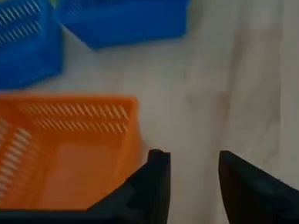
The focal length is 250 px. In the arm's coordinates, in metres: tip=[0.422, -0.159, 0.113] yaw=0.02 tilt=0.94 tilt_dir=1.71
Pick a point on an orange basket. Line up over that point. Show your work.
Orange basket: pixel (43, 153)
Going straight down, the gripper lands at: (211, 219)
Gap right in the picture ≈ -0.166 m
Gap up in the picture ≈ 0.069 m
Picture right, in the arm's axes = (cos(yaw), sin(yaw)) = (cos(0.02), sin(0.02)) = (1.000, 0.020)
Picture up, in the arm's axes = (-sin(yaw), cos(yaw)) = (-0.020, 1.000)
Move = gap right · picture right + gap up · picture up = -0.166 · (1.000, 0.020) + 0.069 · (-0.020, 1.000) = (-0.167, 0.066) m
Target = tip + move = (0.422, -0.159) + (-0.167, 0.066) = (0.255, -0.093) m
Distance to move = √((-0.167)² + 0.066²) = 0.180 m
Lined up before the move (within 0.02 m)? 0.180 ≥ 0.02, so no
